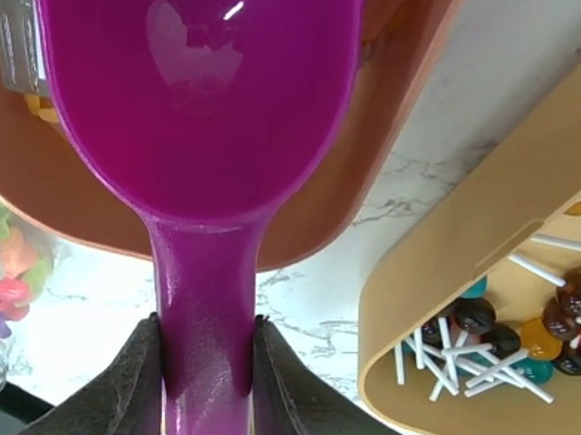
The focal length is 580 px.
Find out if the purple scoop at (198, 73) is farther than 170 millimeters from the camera no
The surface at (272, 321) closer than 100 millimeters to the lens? no
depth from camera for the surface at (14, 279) 210 millimeters
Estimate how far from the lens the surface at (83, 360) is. 292 millimeters
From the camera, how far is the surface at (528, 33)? 157 millimeters
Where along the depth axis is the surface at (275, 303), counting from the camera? 245 millimeters
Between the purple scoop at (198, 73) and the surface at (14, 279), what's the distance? 139 millimeters
